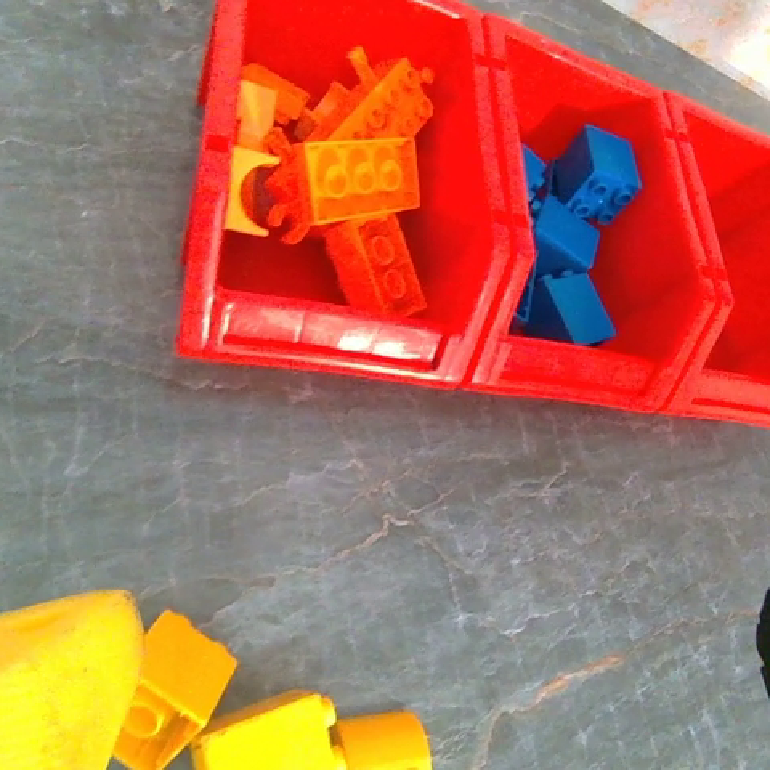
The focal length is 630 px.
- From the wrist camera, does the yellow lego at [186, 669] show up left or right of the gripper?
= left
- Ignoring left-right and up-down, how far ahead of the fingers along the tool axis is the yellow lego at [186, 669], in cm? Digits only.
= 7.2
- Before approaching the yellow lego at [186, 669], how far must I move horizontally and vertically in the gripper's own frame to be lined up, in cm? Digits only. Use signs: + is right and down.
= -8.3, 9.8
